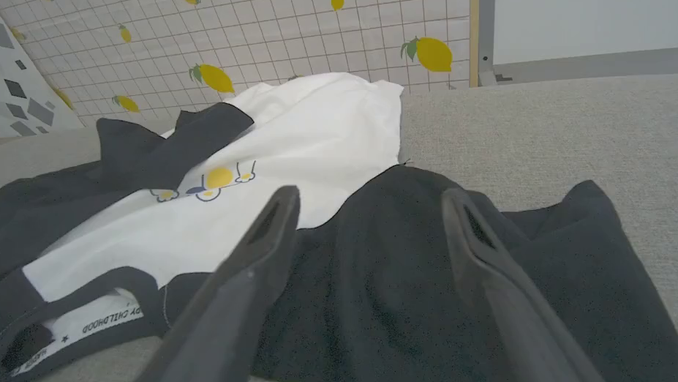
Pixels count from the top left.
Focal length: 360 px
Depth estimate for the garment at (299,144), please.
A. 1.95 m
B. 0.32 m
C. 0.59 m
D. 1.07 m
B
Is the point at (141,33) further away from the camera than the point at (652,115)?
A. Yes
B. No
A
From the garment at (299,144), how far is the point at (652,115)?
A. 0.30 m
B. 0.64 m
A
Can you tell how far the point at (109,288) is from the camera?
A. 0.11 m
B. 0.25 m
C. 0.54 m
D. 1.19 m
B
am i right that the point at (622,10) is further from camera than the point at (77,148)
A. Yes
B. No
A
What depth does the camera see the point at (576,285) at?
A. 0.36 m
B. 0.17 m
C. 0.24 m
B
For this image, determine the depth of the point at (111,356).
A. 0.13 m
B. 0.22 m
B
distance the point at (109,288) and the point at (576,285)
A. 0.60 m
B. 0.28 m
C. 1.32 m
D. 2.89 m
B
